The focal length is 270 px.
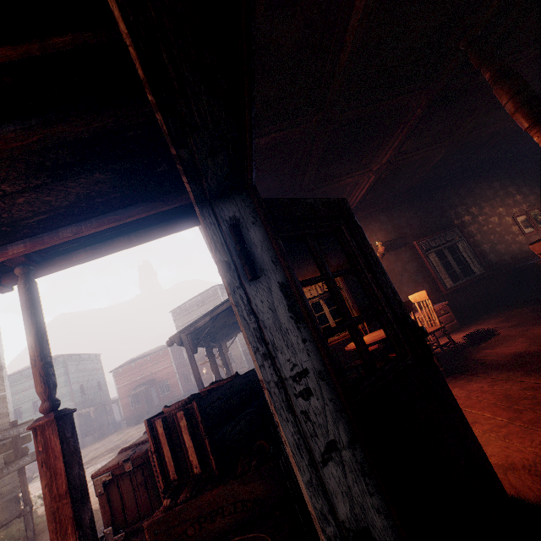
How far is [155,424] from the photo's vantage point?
2.50 meters

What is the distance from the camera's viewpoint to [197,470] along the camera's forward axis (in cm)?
221

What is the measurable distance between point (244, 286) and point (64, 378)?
42576 mm

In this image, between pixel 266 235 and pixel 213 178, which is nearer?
pixel 213 178

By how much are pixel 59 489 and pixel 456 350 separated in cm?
615

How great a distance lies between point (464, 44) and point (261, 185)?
123 inches

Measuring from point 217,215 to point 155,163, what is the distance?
7.71ft

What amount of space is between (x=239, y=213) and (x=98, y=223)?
3054 millimetres

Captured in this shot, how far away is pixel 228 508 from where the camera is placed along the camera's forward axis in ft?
6.51

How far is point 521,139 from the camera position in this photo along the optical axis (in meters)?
8.03

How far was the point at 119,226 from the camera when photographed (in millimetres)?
4039

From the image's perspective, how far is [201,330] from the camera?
934cm

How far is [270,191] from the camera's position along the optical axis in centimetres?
503

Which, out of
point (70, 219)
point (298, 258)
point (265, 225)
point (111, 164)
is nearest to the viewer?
point (265, 225)

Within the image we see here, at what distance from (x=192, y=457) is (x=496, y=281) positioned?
8.89 meters

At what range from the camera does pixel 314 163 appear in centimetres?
476

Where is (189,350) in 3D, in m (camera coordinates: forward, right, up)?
(7.98, -2.38, -2.36)

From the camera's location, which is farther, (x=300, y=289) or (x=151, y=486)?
(x=151, y=486)

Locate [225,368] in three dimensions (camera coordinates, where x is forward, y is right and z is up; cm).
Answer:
(1453, -243, -524)

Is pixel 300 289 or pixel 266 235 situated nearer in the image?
pixel 300 289

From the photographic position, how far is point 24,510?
25.7 feet

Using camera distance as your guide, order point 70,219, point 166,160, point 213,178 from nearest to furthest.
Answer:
point 213,178 < point 166,160 < point 70,219

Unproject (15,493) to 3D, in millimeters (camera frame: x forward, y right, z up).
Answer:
(11016, -10379, -9071)
